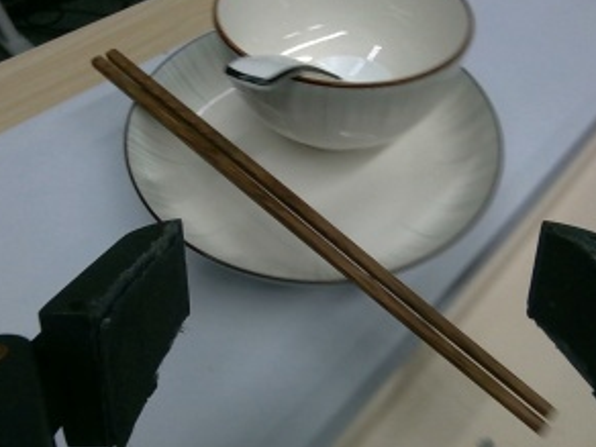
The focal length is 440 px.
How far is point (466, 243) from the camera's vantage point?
211mm

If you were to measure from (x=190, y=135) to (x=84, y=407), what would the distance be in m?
0.13

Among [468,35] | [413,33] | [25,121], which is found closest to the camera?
[468,35]

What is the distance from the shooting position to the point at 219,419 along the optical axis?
168 millimetres

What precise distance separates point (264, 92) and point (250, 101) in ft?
0.06

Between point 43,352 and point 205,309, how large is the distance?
131 mm

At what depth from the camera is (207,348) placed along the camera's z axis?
0.601 ft

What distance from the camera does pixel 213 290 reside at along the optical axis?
0.20 m

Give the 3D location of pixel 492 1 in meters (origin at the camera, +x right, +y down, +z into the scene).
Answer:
(0.155, -0.177, 0.338)

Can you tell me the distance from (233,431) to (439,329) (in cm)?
8.5

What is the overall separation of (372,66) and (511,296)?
5.27 inches

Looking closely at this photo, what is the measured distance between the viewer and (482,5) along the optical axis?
13.16 inches

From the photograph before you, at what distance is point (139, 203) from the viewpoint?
22.3 centimetres

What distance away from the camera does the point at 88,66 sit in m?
0.30

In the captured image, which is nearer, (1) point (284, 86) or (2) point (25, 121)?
(1) point (284, 86)

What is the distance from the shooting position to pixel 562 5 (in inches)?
13.28

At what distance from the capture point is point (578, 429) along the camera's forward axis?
0.16 m

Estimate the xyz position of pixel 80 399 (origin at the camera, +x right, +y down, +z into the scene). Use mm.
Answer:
(-31, 25, 64)

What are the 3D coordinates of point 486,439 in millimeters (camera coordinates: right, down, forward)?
(70, 80, 161)

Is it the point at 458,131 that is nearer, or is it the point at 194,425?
the point at 194,425

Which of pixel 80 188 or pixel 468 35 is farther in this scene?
pixel 80 188

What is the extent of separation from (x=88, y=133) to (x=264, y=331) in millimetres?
153

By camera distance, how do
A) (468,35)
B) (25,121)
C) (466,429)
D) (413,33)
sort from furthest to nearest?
1. (25,121)
2. (413,33)
3. (468,35)
4. (466,429)
